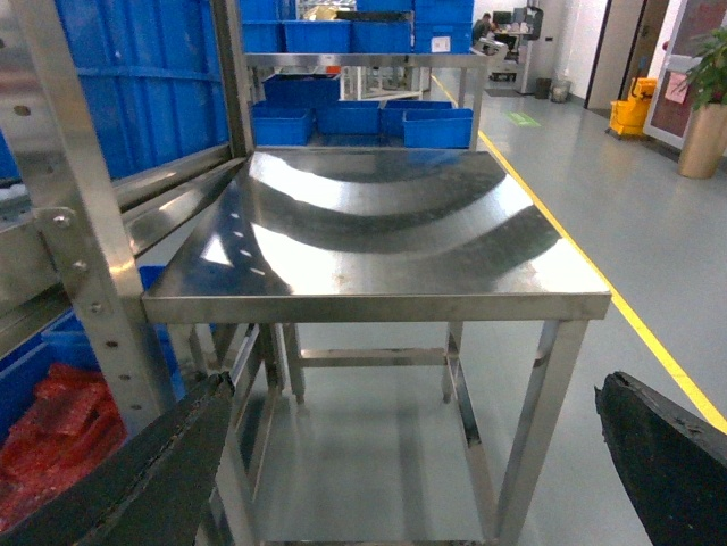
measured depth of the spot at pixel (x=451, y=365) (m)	1.304
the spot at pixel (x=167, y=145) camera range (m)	0.812
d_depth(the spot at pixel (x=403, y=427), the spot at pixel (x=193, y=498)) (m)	1.268
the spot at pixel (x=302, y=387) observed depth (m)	1.394
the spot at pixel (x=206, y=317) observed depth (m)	0.525
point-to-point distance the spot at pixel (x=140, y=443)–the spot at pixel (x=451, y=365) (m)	1.274
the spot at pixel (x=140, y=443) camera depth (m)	0.075
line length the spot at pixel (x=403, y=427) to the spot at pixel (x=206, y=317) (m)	0.954
